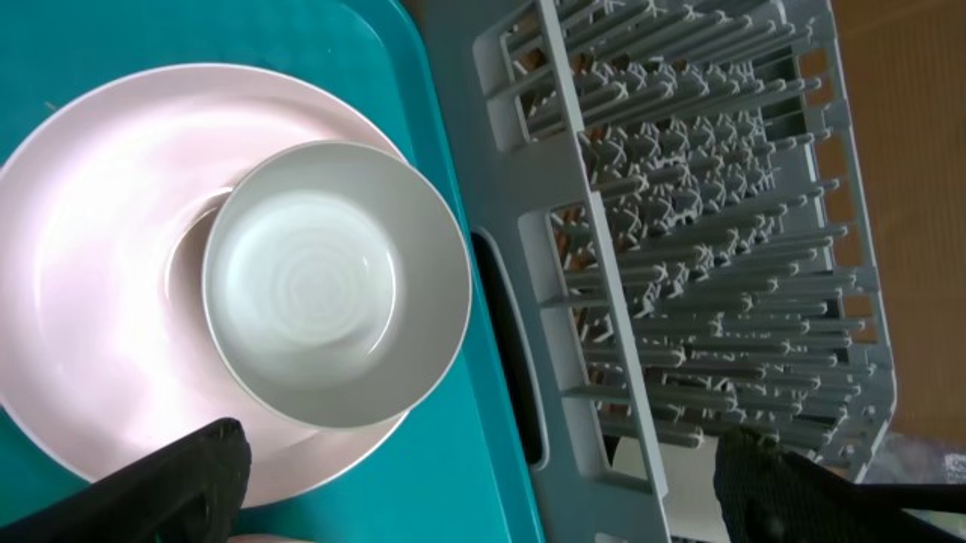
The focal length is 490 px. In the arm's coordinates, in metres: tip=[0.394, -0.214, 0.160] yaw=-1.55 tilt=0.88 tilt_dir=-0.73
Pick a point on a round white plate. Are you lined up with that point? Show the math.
Round white plate: pixel (118, 175)
Where the gripper would land if it went straight down: (271, 390)
Gap right in the image ≈ -0.057 m
Gap up in the image ≈ 0.083 m
Image right, in the arm's axes = (cos(yaw), sin(yaw)) = (cos(-1.55), sin(-1.55)) = (0.021, -1.000)
Image up, in the arm's axes = (-sin(yaw), cos(yaw)) = (1.000, 0.021)
Move = gap right × image right + gap up × image up = -0.057 × (0.021, -1.000) + 0.083 × (1.000, 0.021) = (0.082, 0.059) m
Goal = tip + move = (0.394, -0.214) + (0.082, 0.059) = (0.476, -0.155) m
Length of the move = √(0.082² + 0.059²) = 0.101 m
Lined up (within 0.02 m)? 0.101 ≥ 0.02, so no
